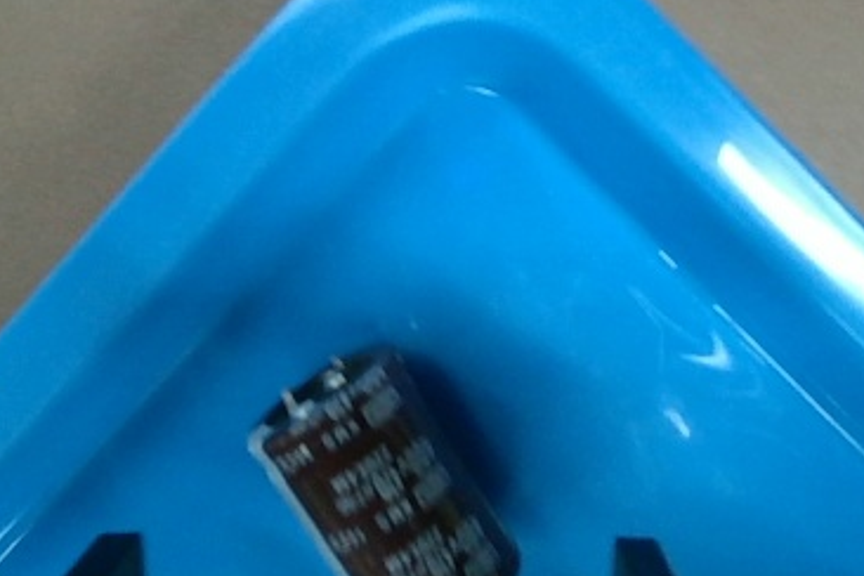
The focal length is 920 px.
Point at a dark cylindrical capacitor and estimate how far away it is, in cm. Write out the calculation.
Pixel: (390, 501)
Edges: (325, 549), (455, 460)
Size in pixels = sqrt((455 - 325)^2 + (549 - 460)^2) = 158 px
True size: about 2.6 cm
Depth = focal length * true size / size in pixels = 920 * 2.6 / 158 = 15.1 cm
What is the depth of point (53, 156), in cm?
16.8
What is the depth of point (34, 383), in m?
0.143
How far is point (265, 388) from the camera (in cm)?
17.4
